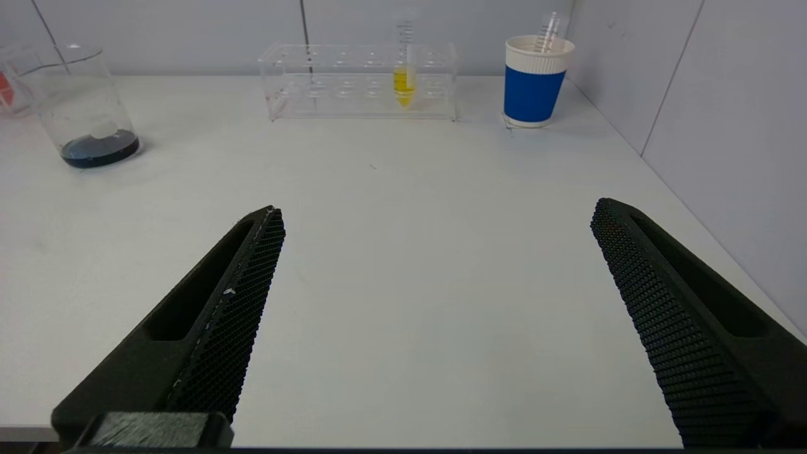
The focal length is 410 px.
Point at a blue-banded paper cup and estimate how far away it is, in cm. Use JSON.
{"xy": [536, 70], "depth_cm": 45.1}
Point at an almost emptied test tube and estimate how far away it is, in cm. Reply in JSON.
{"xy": [405, 76], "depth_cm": 49.6}
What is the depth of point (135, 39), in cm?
63.6
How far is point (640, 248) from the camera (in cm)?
10.0
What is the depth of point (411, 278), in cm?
30.3
